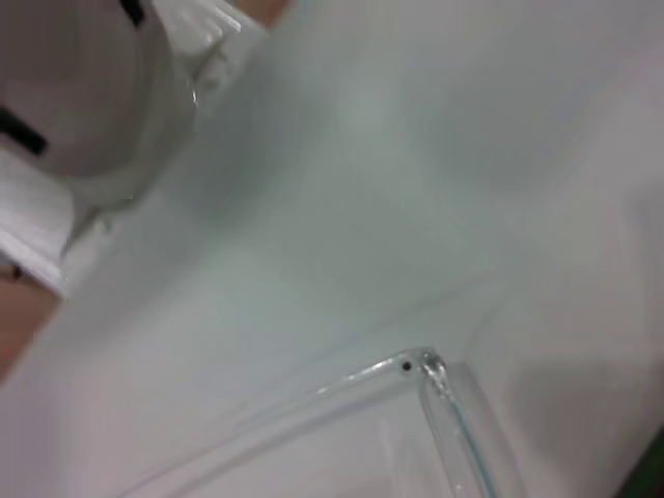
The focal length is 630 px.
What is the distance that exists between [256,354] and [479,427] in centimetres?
7.7

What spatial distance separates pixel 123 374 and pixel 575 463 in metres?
0.150

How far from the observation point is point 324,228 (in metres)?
0.212

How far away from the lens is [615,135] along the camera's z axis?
214 millimetres

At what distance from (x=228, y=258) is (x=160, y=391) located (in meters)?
0.048

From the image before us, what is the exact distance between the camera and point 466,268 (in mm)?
212

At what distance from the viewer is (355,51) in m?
0.215

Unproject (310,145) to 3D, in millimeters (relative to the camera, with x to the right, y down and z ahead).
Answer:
(-10, -36, 213)

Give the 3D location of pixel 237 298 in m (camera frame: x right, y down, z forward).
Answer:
(-0.034, 0.016, 0.210)

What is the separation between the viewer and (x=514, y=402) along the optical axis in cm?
21.0

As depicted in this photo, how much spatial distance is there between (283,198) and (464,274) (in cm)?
6.6

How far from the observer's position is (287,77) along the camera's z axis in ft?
0.707

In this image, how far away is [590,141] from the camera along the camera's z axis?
21.4 centimetres

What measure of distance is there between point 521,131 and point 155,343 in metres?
0.141

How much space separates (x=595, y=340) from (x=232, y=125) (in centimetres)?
14.2

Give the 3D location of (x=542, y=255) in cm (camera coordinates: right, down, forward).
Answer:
(6.8, 0.2, 21.2)

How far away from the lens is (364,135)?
214mm

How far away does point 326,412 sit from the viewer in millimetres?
206
